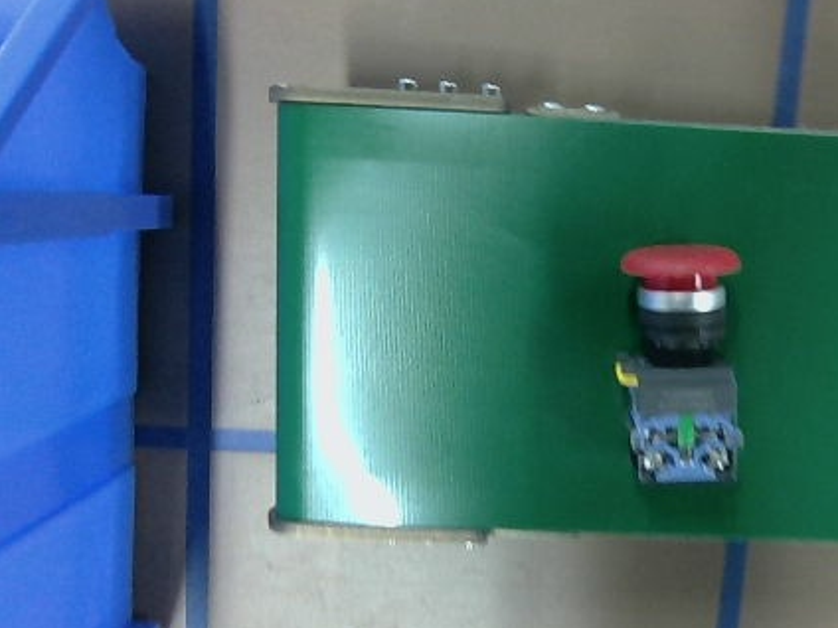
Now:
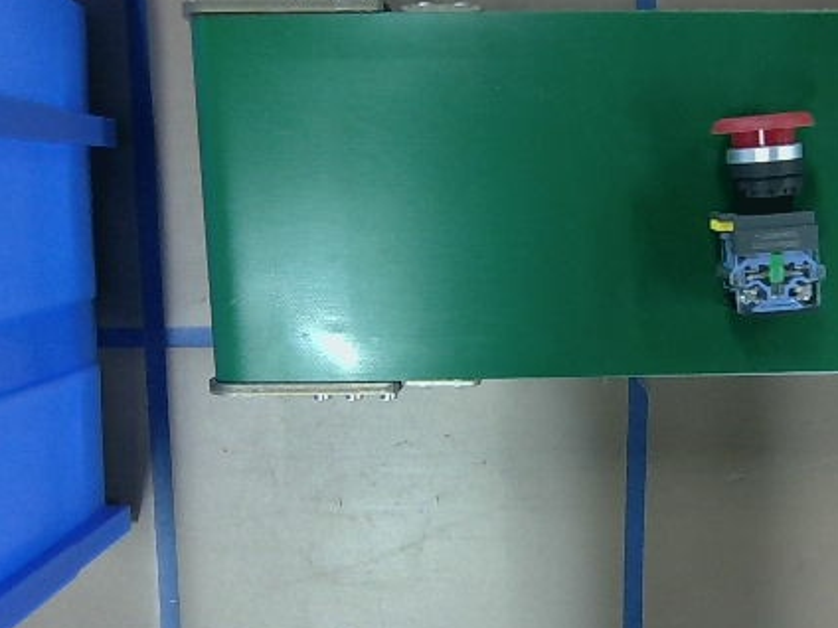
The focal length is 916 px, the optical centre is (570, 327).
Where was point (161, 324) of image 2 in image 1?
[207, 425]
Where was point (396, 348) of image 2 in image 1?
[486, 494]
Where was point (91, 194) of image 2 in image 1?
[139, 275]
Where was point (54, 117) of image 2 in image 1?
[104, 205]
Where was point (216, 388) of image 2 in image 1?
[276, 523]
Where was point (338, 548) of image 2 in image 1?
out of view
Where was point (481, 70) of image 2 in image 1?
[609, 185]
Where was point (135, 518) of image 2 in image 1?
out of view
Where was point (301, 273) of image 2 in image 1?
[383, 403]
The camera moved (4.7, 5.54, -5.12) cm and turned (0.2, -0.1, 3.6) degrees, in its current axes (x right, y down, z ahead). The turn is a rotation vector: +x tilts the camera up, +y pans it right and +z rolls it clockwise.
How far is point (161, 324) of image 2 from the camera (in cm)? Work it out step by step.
Same point in image 1: (207, 425)
Lens distortion: small
With the camera's turn undone = (207, 425) rotated by (-0.2, 0.1, -3.6) degrees = (216, 451)
Parallax in y = 451 − 324 = 127 px
Pixels from centre = 451 − 327 = 124 px
Depth = (focal length × move down − pixels from centre × move ahead) / parallax = (916 × 5.54 − 124 × (-5.12)) / 127 = (5074.64 − (-634.88)) / 127 = 5709.52 / 127 = 45.0 cm
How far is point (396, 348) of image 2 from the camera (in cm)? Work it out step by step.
Same point in image 1: (486, 494)
Lens distortion: small
With the camera's turn undone = (486, 494) rotated by (-0.2, 0.1, -3.6) degrees = (498, 502)
Parallax in y = 502 − 348 = 154 px
Pixels from centre = 502 − 327 = 175 px
Depth = (focal length × move down − pixels from centre × move ahead) / parallax = (916 × 5.54 − 175 × (-5.12)) / 154 = (5074.64 − (-896)) / 154 = 5970.64 / 154 = 38.8 cm
